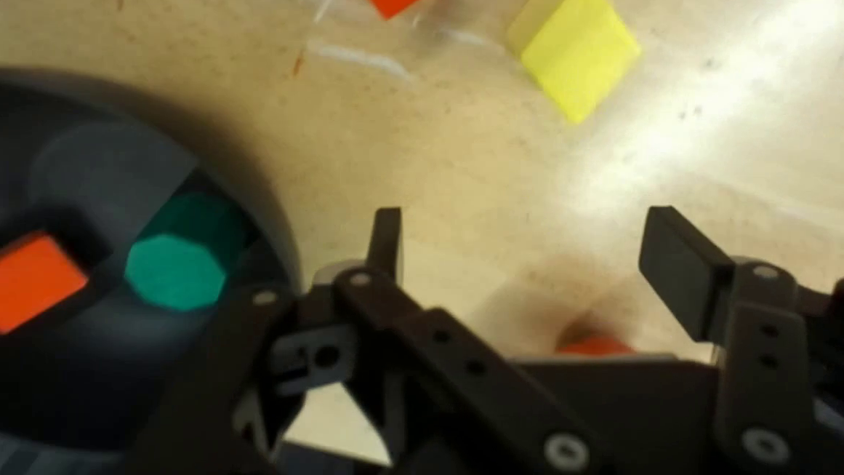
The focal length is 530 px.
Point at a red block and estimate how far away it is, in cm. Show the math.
Position in the image: (27, 282)
Edges: (3, 250), (41, 313)
Apparent size = √((41 - 3)² + (313 - 250)²) = 74 px
Physical size ≈ 3.1 cm
Distance from the camera = focal length · physical size / apparent size = 530 · 3.1 / 74 = 22.2 cm
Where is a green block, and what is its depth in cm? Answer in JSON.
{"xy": [181, 267], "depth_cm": 21.1}
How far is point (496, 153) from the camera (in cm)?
23.5
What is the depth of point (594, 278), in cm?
27.1
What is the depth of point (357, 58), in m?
0.213
